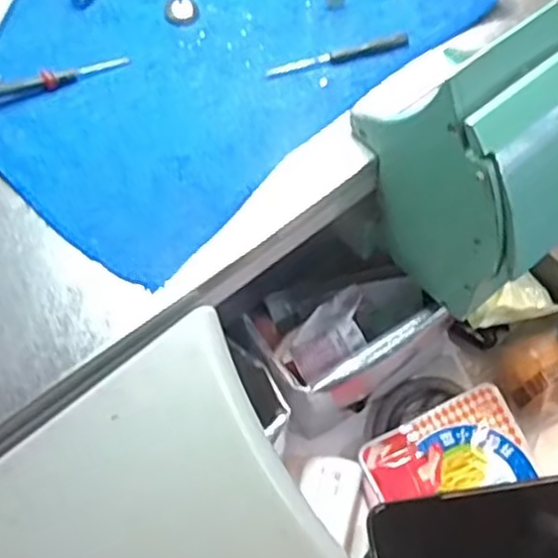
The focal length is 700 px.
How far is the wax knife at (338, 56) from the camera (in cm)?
38.4
